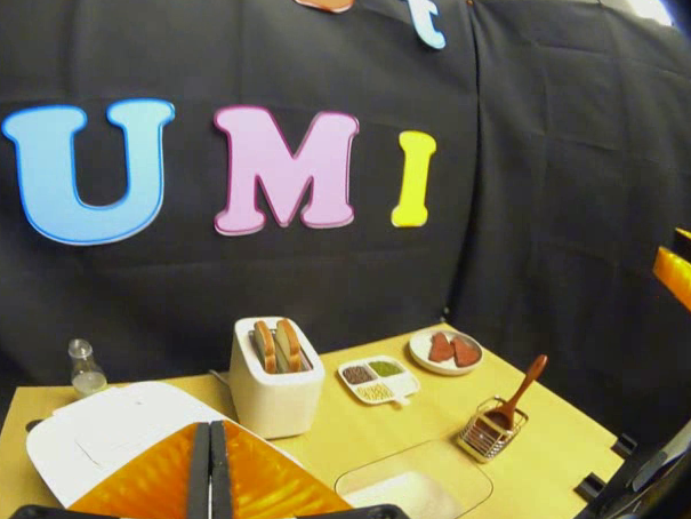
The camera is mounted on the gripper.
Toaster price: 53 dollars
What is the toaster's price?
53 dollars
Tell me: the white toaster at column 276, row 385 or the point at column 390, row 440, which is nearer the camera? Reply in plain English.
Of the white toaster at column 276, row 385 and the point at column 390, row 440, nearest the camera position is the white toaster at column 276, row 385.
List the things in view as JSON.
["black curtain", "colorful letters", "table", "toaster", "bread slices", "divided dish", "plate with reddish-brown pieces", "wire basket", "wooden-handled utensil", "glass bottle", "white board", "orange gripper fingers"]
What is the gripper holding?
The gripper doesn't appear to be holding anything.
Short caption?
Tabletop breakfast setup before a black curtain
